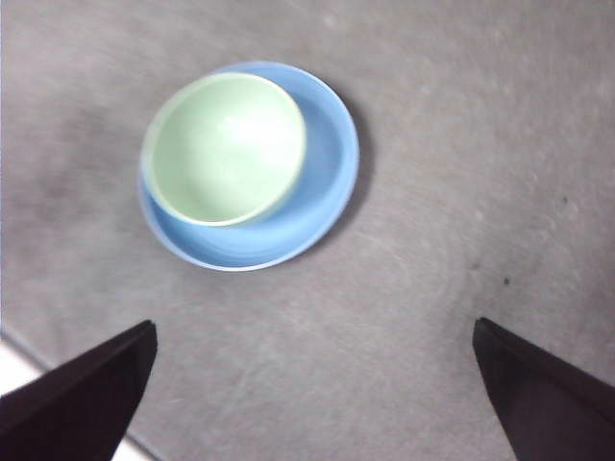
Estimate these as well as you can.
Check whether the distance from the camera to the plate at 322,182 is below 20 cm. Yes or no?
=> no
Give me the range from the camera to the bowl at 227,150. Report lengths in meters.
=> From the viewpoint of this photo, the bowl at 227,150 is 0.40 m away.
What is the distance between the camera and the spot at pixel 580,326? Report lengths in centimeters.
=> The camera sees the spot at pixel 580,326 at a depth of 31 cm.
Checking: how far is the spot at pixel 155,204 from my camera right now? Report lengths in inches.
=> Seen from the camera, the spot at pixel 155,204 lies at a depth of 15 in.
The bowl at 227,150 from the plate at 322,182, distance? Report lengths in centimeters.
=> The estimated distance from the plate at 322,182 to the bowl at 227,150 is 10 cm.
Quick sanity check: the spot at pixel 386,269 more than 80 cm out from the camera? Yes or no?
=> no
